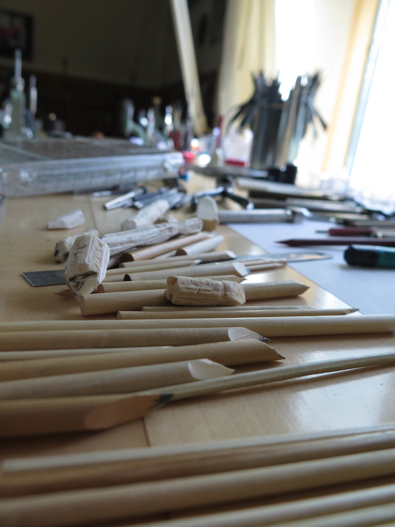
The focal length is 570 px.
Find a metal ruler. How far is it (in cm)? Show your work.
Position in the image: (45, 277)
Opposite edges: (23, 277), (64, 277)
Apparent size = 64 - 23 = 41 px
True size ≈ 2.8 cm
Distance = focal length · true size / apparent size = 570 · 2.8 / 41 = 38.9 cm
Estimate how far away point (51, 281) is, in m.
0.39
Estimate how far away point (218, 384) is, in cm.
28.9
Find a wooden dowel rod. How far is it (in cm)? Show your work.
Position in the image: (235, 313)
Opposite edges: (122, 315), (356, 310)
Apparent size = √((356 - 122)² + (315 - 310)²) = 234 px
True size ≈ 14.5 cm
Distance = focal length · true size / apparent size = 570 · 14.5 / 234 = 35.3 cm
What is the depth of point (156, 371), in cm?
28.4
